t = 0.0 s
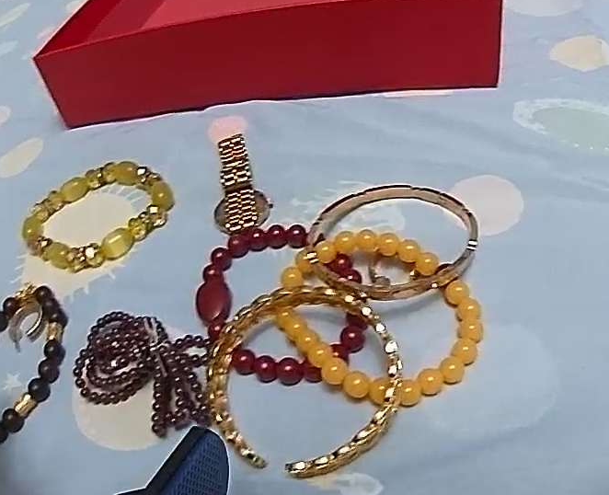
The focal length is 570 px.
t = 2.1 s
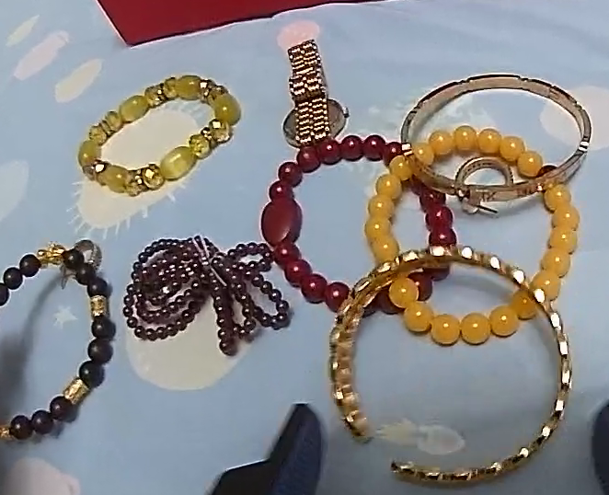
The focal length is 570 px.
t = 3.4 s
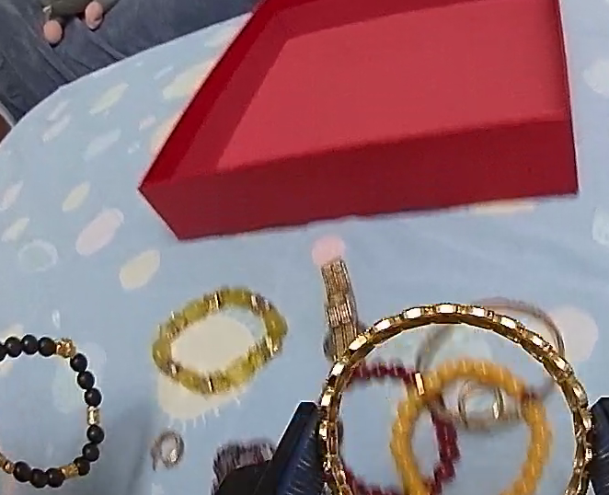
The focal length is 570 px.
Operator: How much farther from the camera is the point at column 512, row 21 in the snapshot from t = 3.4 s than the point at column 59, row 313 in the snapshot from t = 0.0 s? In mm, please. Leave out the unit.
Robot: 165
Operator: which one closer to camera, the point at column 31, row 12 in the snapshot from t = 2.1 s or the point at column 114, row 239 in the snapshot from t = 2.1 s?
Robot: point at column 114, row 239 in the snapshot from t = 2.1 s
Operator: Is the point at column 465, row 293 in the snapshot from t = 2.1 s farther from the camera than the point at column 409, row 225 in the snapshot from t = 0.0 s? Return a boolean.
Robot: false
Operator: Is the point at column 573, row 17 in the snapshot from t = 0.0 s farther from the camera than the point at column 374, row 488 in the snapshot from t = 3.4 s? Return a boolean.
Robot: true
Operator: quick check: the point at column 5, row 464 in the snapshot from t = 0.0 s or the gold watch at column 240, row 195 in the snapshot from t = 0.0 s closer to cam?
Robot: point at column 5, row 464 in the snapshot from t = 0.0 s
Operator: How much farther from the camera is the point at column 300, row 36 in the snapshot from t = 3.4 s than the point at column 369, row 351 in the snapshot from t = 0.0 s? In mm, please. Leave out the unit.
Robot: 317
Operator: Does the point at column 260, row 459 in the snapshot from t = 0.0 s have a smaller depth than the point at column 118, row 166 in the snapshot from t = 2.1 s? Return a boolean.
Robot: true
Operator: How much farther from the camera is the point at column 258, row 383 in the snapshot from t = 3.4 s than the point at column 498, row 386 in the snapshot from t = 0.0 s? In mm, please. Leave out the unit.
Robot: 106
